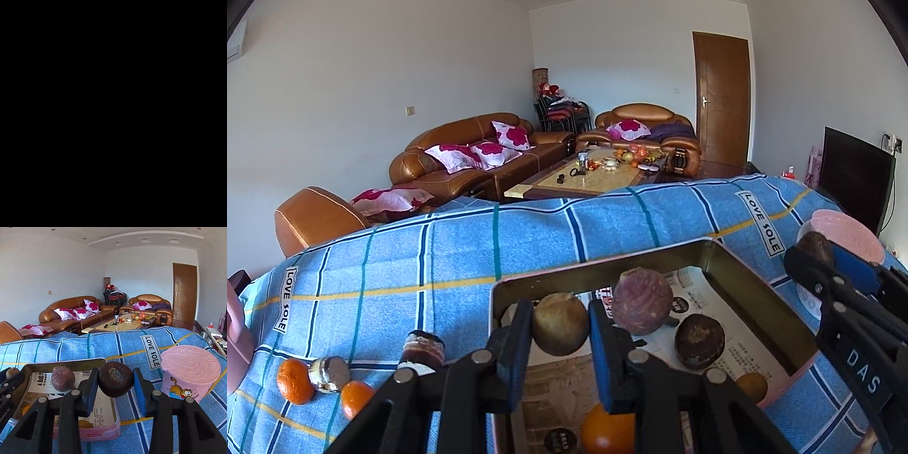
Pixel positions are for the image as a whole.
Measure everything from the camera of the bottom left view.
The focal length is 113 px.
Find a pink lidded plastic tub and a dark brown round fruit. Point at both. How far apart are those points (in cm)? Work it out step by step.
Pink lidded plastic tub: at (190, 373), depth ≈ 12.2 cm
Dark brown round fruit: at (115, 381), depth ≈ 10.0 cm
Gap across the image ≈ 9.9 cm
Depth gap = 12.2 - 10.0 = 2.2 cm
Distance = √(gap across the image² + depth gap²) = √(9.9² + 2.2²) = 10.1 cm
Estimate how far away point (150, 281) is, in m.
3.47
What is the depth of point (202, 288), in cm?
249.8
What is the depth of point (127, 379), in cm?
10.2
